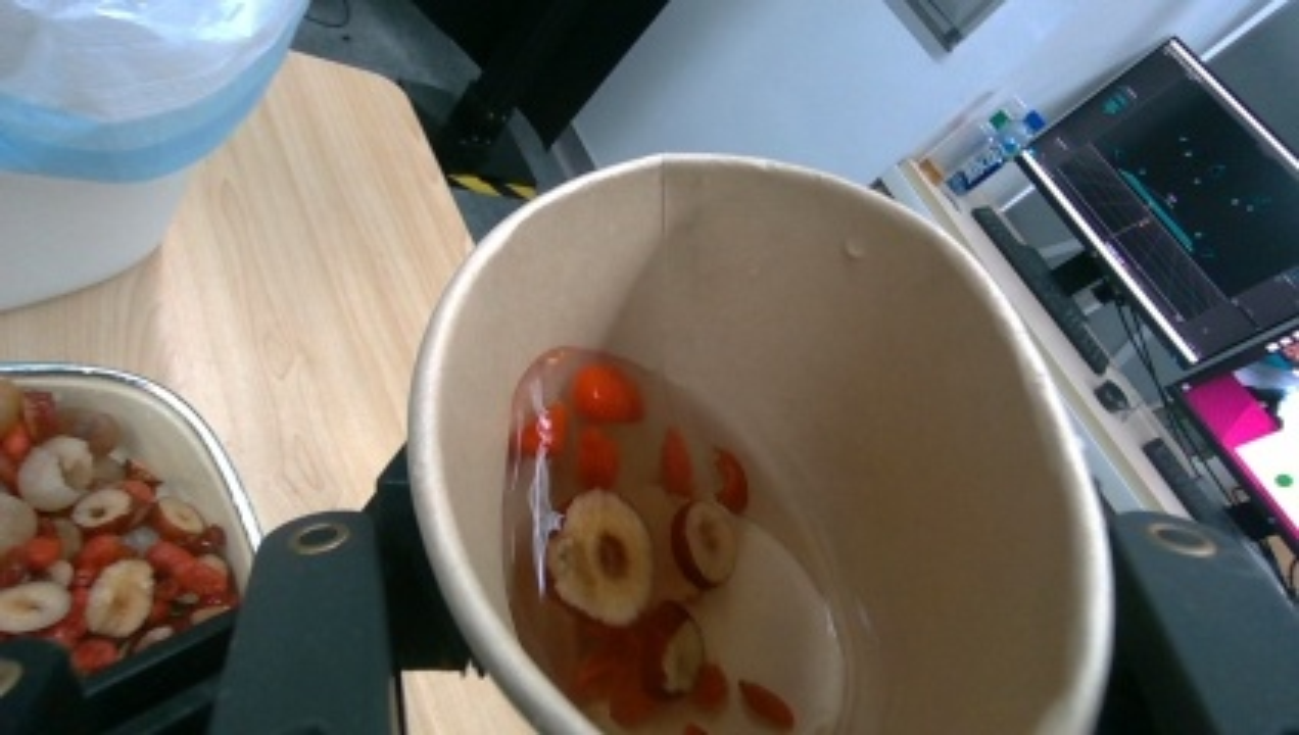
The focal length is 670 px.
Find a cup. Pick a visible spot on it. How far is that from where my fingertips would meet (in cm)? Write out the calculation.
Where the fingertips would meet: pixel (700, 406), depth ≈ 11.2 cm
Cup: pixel (859, 353), depth ≈ 10.6 cm
Ahead = object depth - fingertip depth = 10.6 - 11.2 = -0.6 cm
Right of the fingertips ≈ 2.5 cm
Down from the fingertips ≈ -0.9 cm
Distance = √(ahead² + right² + down²) = √((-0.6)² + 2.5² + (-0.9)²) = 2.7 cm
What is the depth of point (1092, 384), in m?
1.28
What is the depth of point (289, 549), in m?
0.07
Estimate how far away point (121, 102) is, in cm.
21.8
